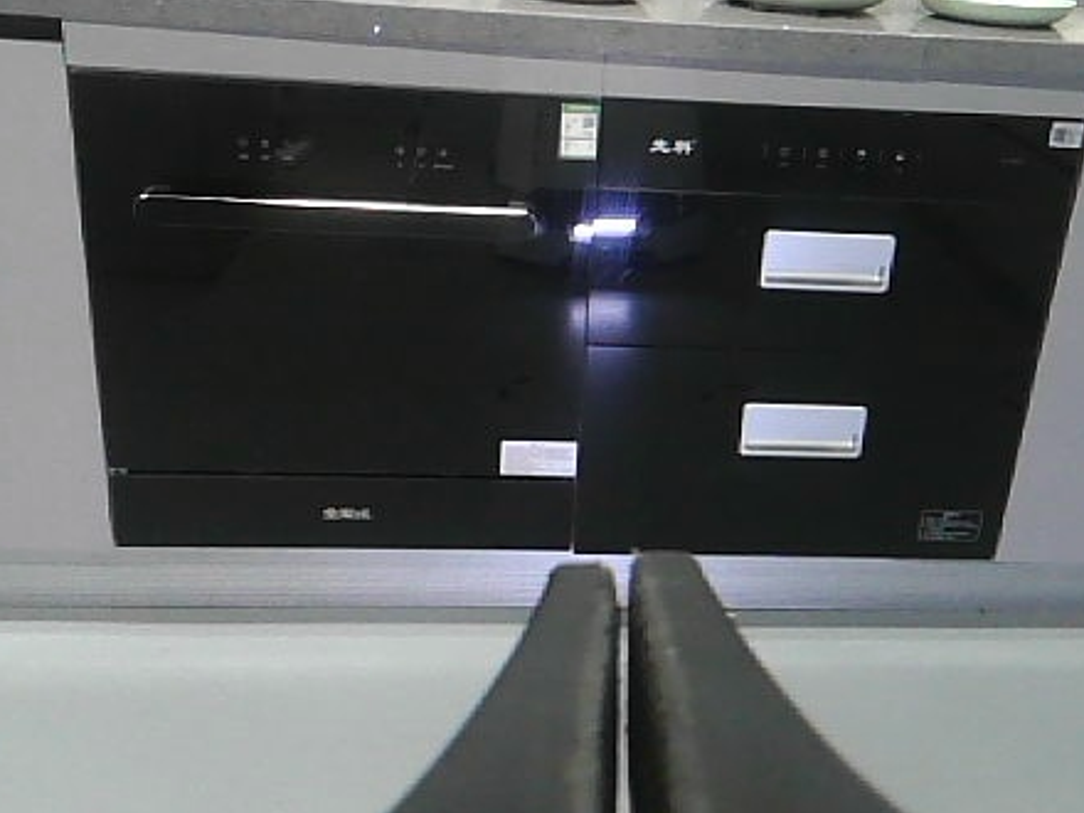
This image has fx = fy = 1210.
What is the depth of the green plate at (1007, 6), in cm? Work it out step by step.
True size ≈ 18.1 cm
Edges: (919, 1), (1071, 11)
Size in the image = √((1071 − 919)² + (11 − 1)²) = 152 px
Distance from the camera = focal length × true size / size in the image = 1210 × 18.1 / 152 = 144.1 cm
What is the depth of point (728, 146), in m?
1.43
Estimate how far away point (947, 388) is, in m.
1.59
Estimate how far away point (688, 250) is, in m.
1.48
